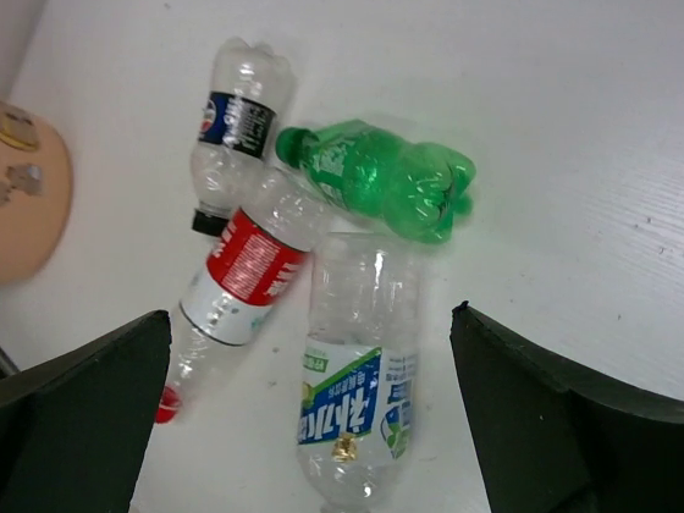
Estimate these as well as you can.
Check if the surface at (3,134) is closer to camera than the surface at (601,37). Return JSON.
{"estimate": false}
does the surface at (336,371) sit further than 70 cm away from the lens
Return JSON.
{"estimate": false}
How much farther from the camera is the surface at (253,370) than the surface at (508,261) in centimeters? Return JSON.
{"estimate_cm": 8}
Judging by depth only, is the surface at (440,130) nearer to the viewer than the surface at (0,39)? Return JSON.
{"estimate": true}
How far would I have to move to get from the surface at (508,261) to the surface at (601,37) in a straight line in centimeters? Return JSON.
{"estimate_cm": 15}
